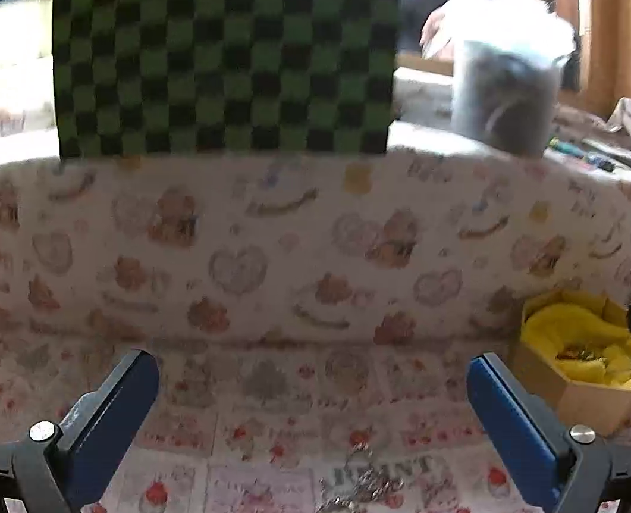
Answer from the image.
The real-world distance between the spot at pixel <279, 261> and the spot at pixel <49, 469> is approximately 178 millimeters.
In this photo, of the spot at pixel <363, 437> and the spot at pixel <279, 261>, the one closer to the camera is the spot at pixel <363, 437>.
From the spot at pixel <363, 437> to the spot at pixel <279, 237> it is 125 millimeters.
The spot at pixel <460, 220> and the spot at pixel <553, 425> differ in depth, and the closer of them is the spot at pixel <553, 425>.
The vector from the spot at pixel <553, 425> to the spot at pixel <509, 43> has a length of 222 millimeters.
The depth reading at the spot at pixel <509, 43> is 181 millimeters.
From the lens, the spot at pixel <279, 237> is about 212 millimeters away.
